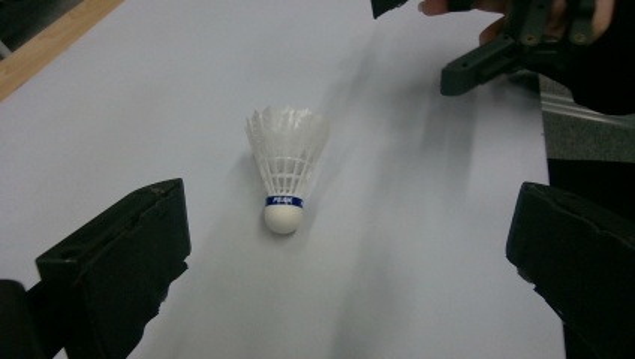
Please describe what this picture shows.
A white shuttlecock with a blue band lies on a pale tabletop between two dark gripper jaws, while a hand holding a black device is visible at the upper right.
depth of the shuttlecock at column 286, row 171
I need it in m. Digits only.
0.218
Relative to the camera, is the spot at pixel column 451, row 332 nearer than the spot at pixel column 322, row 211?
Yes.
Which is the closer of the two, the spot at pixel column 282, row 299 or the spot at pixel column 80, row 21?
spot at pixel column 282, row 299
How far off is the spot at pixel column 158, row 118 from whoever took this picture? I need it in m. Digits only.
0.299
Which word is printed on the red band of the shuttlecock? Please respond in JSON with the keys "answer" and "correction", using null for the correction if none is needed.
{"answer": "PEAK", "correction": "The band on the shuttlecock is blue, not red."}
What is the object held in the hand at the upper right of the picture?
A black gripper-like device
